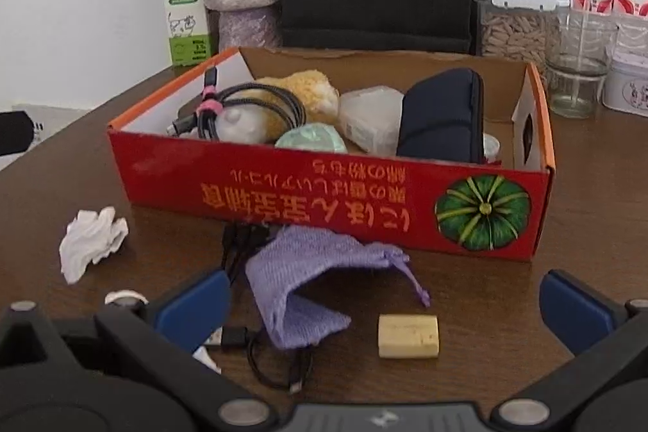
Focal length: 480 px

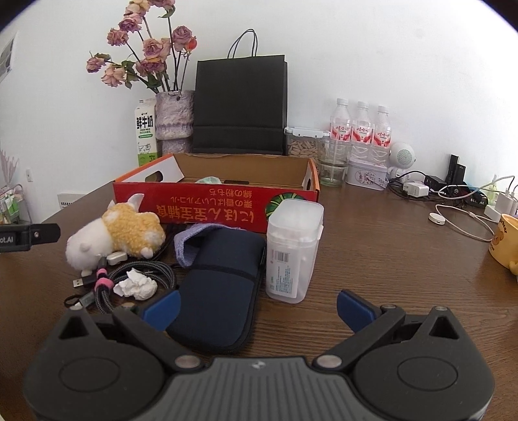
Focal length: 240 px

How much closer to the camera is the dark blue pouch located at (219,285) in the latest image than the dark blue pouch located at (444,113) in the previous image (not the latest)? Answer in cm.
14.6 cm.
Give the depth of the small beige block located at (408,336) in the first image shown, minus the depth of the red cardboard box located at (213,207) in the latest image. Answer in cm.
-9.9 cm.
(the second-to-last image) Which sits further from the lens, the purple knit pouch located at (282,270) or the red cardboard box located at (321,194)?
The red cardboard box.
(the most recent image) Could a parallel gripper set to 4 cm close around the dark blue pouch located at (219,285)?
Nope.
